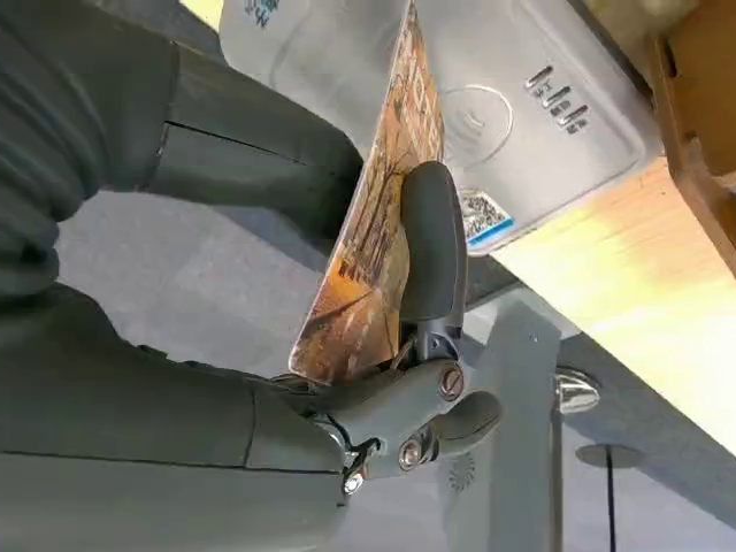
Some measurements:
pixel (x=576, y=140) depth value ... 14.7 cm
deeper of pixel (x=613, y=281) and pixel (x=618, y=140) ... pixel (x=613, y=281)
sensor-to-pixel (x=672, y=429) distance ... 195.2 cm
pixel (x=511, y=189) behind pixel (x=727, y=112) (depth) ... 5.6 cm
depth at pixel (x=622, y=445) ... 217.6 cm
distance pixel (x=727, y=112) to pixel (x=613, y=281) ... 13.5 cm
